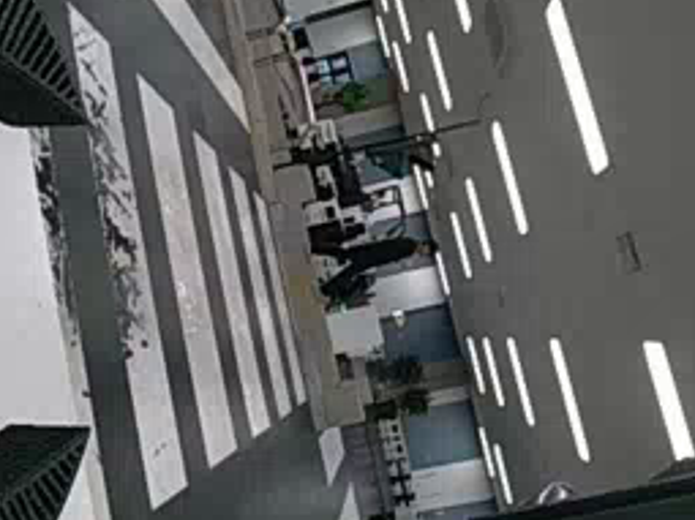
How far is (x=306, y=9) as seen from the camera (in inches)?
544.98

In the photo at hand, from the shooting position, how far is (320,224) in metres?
9.429

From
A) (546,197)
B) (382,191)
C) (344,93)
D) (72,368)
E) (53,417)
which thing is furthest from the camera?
(344,93)

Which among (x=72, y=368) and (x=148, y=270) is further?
(x=148, y=270)

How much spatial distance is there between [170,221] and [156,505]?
5.198ft

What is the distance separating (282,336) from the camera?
227.74 inches

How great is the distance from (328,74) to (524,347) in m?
8.952

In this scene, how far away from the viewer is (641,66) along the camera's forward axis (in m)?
3.349

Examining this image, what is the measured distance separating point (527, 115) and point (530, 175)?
61.4 centimetres

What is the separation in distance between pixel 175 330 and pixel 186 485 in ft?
2.520

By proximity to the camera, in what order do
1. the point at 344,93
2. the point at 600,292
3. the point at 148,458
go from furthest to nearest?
the point at 344,93 → the point at 600,292 → the point at 148,458

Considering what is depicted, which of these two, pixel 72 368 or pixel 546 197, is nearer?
pixel 72 368

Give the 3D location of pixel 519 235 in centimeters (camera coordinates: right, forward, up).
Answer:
(189.6, 678.7, 27.1)

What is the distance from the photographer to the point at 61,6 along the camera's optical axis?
2.519 m

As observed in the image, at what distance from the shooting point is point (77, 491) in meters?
0.565

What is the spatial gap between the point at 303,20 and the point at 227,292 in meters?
11.788

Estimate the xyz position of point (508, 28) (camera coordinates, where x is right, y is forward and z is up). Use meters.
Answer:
(1.437, 5.505, 2.091)

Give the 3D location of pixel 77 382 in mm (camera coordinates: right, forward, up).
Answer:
(-934, 1967, -425)

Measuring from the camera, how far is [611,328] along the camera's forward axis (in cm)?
465.6

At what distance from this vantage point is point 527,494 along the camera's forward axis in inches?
388.06

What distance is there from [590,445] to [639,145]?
135.48 inches

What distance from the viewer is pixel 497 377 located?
10.316 m
